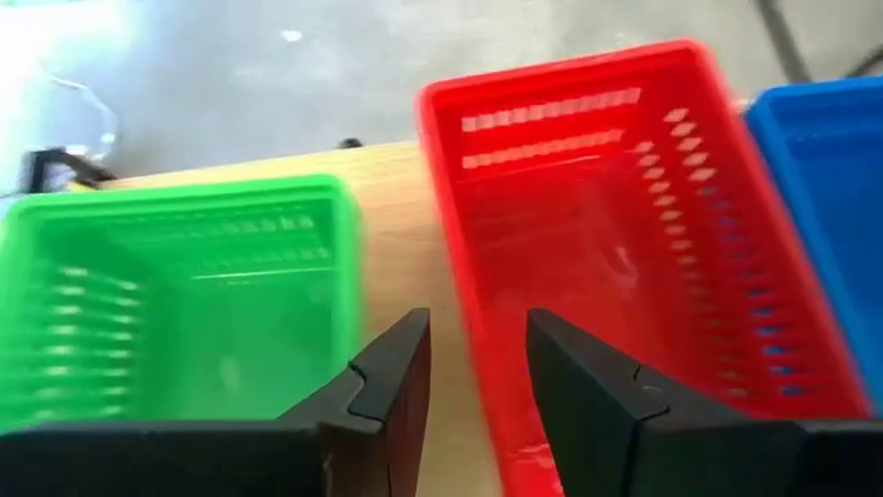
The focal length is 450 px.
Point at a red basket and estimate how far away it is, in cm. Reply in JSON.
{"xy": [617, 225], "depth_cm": 21.0}
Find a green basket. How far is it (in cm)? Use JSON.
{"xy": [182, 289], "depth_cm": 20.4}
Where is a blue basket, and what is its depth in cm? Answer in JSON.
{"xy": [814, 122], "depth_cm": 17.9}
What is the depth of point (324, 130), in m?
1.373
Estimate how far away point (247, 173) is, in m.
0.233
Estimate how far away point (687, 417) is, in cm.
5.8
